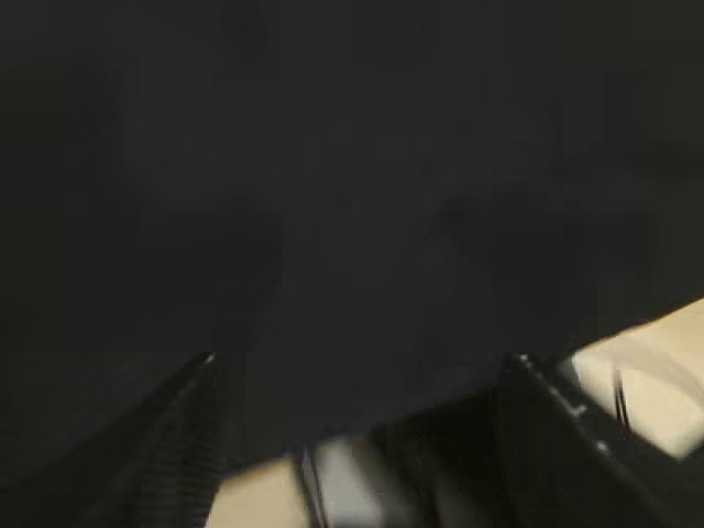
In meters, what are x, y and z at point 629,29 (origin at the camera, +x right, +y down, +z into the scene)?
(0.161, -0.126, 0.317)

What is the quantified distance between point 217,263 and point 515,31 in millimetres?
207

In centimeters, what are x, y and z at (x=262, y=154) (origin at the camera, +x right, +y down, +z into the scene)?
(-4.6, -4.7, 27.7)

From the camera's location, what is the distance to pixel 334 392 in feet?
0.891

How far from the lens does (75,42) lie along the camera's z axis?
0.266 metres

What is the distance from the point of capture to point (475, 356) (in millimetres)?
285

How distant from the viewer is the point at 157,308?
26.3 centimetres

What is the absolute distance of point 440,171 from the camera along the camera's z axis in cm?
29.2

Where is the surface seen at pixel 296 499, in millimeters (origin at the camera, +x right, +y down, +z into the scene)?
(-27, 123, 265)

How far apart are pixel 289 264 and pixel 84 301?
0.322ft

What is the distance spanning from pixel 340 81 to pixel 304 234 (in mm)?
84

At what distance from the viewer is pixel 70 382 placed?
0.834 feet

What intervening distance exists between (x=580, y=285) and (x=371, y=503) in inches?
6.28

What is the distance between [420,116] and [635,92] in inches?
5.09

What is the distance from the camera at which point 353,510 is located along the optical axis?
0.880ft

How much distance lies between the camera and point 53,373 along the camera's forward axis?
253mm

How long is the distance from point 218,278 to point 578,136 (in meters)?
0.212

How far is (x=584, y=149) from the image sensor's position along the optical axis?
30.7 cm
